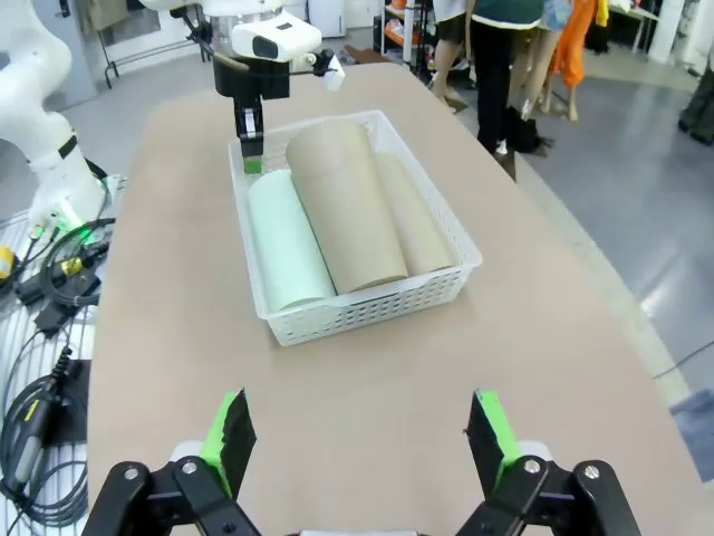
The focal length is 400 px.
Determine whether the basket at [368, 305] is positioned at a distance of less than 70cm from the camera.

yes

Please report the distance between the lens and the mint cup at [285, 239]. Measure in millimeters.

375mm or so.

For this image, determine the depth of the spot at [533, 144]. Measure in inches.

Estimated at 83.0in.

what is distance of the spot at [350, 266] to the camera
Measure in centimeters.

I'd estimate 33.8cm.

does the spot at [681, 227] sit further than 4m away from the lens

no

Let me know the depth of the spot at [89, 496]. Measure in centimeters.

Looks like 28.6cm.

